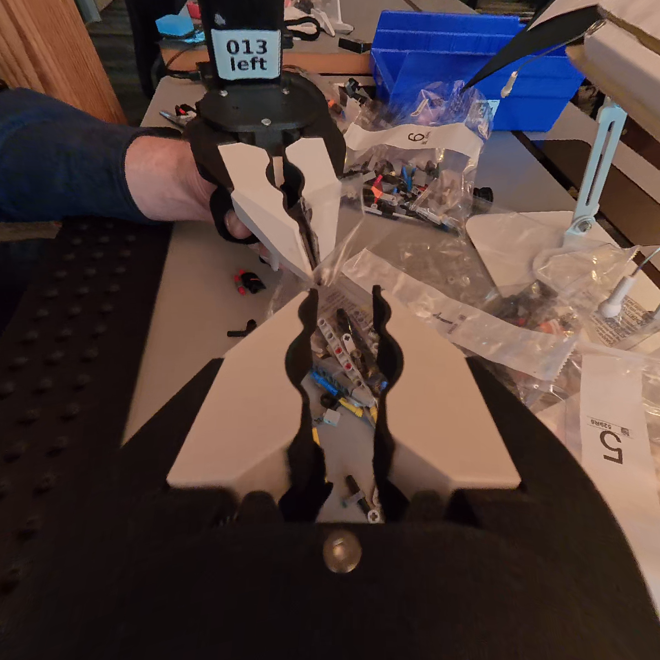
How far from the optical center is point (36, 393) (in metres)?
0.232

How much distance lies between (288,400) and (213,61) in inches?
8.82

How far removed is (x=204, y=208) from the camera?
30.1 cm

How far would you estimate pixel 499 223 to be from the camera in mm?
374

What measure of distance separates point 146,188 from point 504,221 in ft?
1.247

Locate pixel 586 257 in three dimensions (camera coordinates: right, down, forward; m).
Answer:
(0.231, -0.065, 0.281)

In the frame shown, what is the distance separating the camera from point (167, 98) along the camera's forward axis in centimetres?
55.1

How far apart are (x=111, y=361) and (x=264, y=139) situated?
19.0 centimetres

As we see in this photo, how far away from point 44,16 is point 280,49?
1.884 feet

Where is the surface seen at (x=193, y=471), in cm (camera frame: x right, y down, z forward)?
(-2.6, 2.8, 6.6)

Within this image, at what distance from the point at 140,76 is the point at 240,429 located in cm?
142.7

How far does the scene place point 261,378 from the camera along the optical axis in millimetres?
87

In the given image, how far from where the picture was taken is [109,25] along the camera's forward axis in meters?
3.100

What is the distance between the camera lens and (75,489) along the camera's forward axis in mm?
200

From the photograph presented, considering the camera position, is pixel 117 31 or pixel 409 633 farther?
pixel 117 31

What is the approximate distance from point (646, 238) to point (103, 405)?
57.1 cm

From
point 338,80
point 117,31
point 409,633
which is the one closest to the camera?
point 409,633

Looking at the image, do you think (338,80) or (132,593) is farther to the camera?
(338,80)

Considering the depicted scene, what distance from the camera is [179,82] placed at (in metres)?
0.592

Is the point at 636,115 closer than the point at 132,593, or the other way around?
the point at 132,593

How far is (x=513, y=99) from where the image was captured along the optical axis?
1.565 ft

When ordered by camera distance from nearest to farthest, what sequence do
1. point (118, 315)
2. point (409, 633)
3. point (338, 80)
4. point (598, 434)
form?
point (409, 633), point (598, 434), point (118, 315), point (338, 80)

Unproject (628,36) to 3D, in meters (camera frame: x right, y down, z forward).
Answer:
(0.205, -0.201, 0.210)
